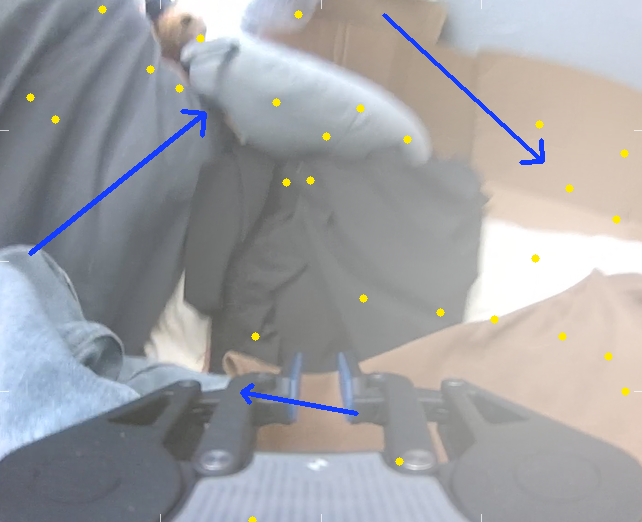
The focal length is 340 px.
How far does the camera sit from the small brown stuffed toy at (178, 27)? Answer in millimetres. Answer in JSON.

{"estimate_mm": 291}

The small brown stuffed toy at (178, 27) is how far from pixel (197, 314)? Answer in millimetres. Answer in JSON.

{"estimate_mm": 311}

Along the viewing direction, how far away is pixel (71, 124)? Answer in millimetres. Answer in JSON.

{"estimate_mm": 180}

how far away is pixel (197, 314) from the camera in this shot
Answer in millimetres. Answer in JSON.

{"estimate_mm": 249}

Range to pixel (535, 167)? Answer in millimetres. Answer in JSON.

{"estimate_mm": 426}

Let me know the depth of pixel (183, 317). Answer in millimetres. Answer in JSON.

{"estimate_mm": 257}

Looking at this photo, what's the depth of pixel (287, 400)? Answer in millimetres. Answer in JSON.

{"estimate_mm": 93}

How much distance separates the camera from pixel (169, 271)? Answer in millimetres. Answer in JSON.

{"estimate_mm": 255}

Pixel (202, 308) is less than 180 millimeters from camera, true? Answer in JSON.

{"estimate": false}

